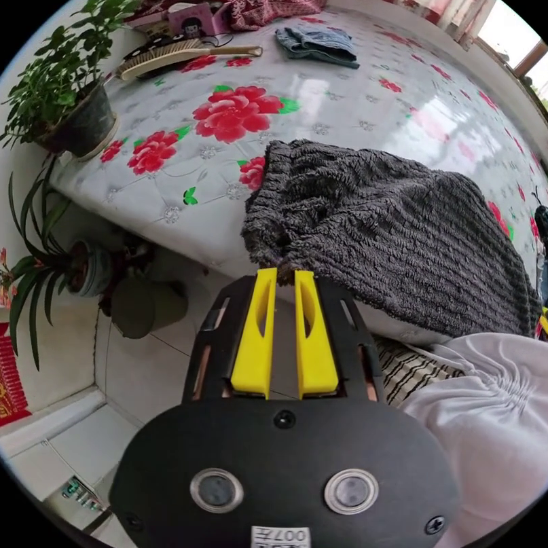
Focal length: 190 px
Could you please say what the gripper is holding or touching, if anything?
It seems to be at the edge of the dark gray textured fabric.
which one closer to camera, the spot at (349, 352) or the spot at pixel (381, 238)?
spot at (349, 352)
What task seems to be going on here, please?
Handling or folding a dark gray cloth item
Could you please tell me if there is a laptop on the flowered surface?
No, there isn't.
